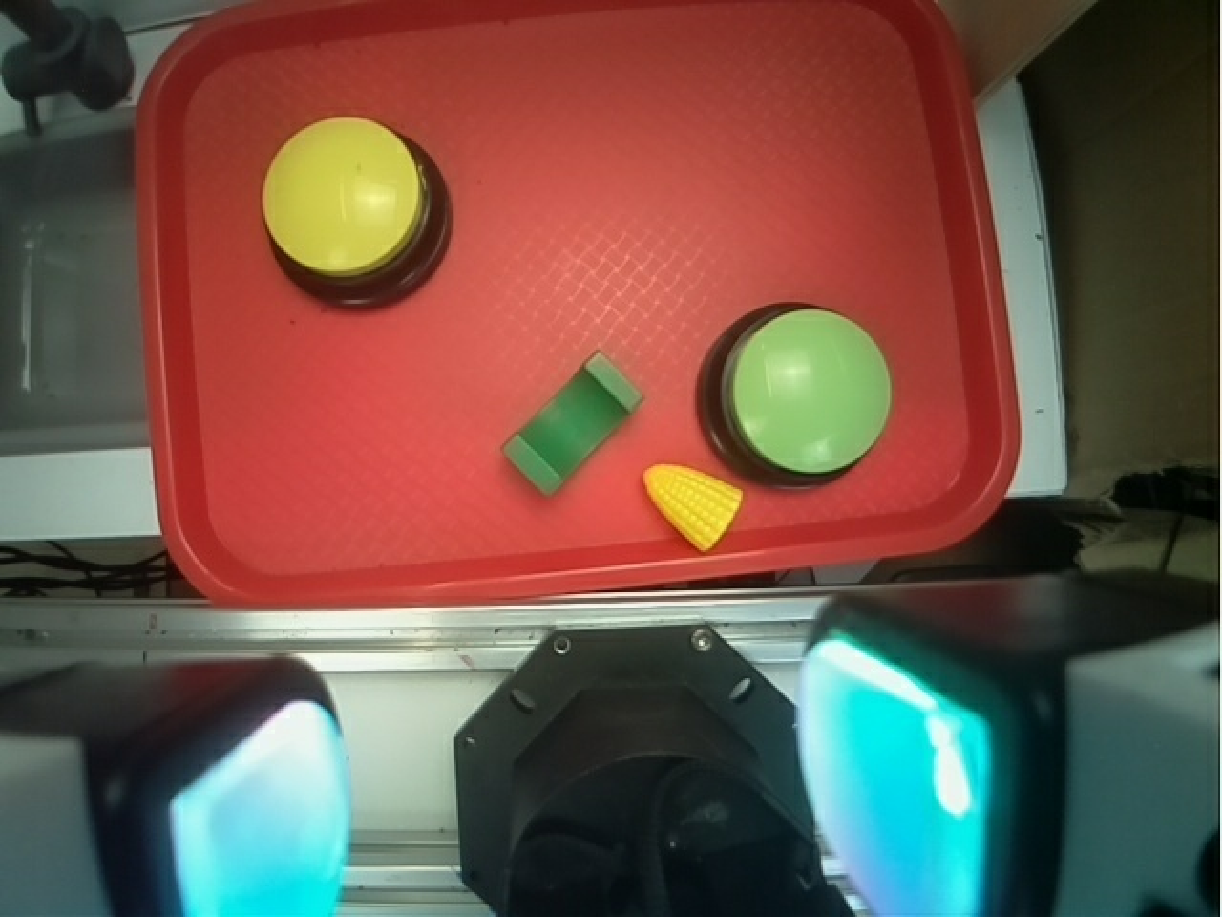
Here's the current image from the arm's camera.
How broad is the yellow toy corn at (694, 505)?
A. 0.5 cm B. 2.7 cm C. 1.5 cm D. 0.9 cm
B.
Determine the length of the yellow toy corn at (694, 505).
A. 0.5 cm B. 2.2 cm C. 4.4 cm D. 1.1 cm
C.
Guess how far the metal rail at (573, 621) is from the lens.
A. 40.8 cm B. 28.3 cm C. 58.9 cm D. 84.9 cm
B.
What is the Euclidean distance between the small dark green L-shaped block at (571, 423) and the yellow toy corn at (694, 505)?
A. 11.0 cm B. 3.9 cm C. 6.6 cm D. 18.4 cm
C.
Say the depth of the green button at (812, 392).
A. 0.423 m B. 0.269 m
B.
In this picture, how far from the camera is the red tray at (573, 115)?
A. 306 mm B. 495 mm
A.
